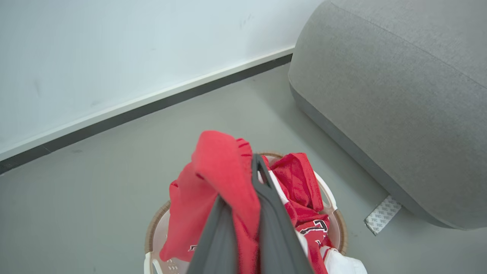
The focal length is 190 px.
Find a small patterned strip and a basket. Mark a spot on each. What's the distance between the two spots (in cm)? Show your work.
Small patterned strip: at (382, 214), depth: about 46.2 cm
Basket: at (330, 199), depth: about 31.3 cm
Gap across the image: about 22.4 cm
Depth gap = 46.2 - 31.3 = 14.9 cm
Distance = sqrt(gap across the image^2 + depth gap^2) = sqrt(22.4^2 + 14.9^2) = 26.9 cm
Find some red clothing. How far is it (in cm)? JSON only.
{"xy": [217, 164], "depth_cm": 8.0}
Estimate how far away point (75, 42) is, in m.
0.383
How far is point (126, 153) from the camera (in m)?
0.533
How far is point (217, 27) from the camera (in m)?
0.532
